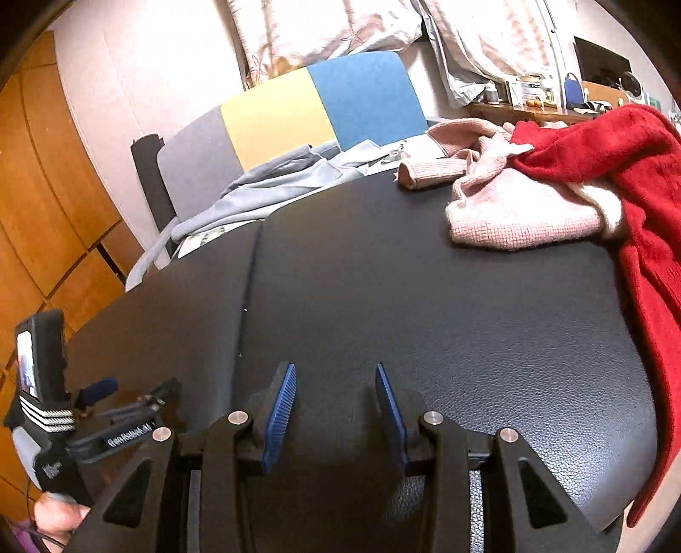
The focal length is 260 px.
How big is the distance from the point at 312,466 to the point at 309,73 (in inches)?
44.11

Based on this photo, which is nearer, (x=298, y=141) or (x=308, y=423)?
(x=308, y=423)

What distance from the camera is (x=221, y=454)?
2.37 inches

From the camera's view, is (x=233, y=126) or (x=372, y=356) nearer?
(x=372, y=356)

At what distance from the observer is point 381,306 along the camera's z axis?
20.9 centimetres

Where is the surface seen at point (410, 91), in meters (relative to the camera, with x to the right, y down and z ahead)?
(0.290, -0.797, 0.748)

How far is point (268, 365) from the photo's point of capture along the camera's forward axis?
20.4cm

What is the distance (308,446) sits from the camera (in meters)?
0.145

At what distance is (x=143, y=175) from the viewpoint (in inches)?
37.23

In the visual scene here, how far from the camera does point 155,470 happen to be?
4.9 centimetres

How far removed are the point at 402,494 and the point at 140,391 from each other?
29.1cm

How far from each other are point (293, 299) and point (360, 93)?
92.8 centimetres

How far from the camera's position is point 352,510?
4.22 inches

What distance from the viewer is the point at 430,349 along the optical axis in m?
0.167

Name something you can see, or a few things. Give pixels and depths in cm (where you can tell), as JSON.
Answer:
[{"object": "pink knit garment", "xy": [511, 209], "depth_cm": 19.5}, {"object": "black padded table", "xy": [383, 298], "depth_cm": 21.5}, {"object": "red knit garment", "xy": [630, 179]}, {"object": "cluttered shelf", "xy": [553, 102]}]

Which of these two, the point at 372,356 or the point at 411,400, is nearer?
the point at 411,400

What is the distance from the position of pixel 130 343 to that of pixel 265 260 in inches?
10.42

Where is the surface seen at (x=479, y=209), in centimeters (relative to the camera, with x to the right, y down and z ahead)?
(13.8, -8.4, 21.4)
